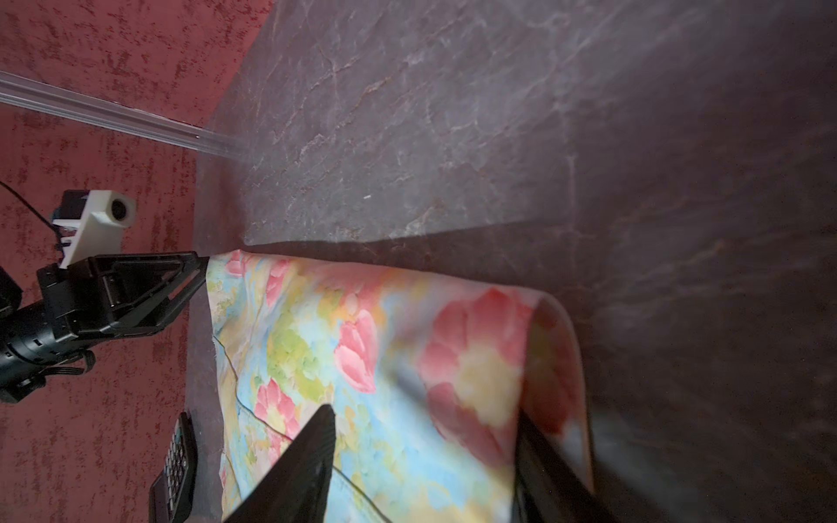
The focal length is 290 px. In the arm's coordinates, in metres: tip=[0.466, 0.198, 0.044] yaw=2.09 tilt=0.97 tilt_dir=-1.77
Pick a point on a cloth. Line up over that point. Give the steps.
Cloth: at (425, 353)
Going straight down, the gripper lands at: (417, 422)
Offset right in the image ≈ 0.004 m
Offset up in the image ≈ 0.022 m
Image right, in the arm's axes = (cos(yaw), sin(yaw)) = (cos(2.09), sin(2.09)) = (-0.496, 0.868)
Image up, in the arm's axes = (-sin(yaw), cos(yaw)) = (-0.868, -0.496)
Move = offset right · image right + offset up · image up = 0.004 · (-0.496, 0.868) + 0.022 · (-0.868, -0.496) = (-0.021, -0.007) m
Target = tip + move = (0.466, 0.198) + (-0.021, -0.007) = (0.445, 0.191) m
Length of the move = √((-0.021)² + (-0.007)²) = 0.022 m
Lined up to begin with (within 0.02 m)? 0.022 ≥ 0.02, so no
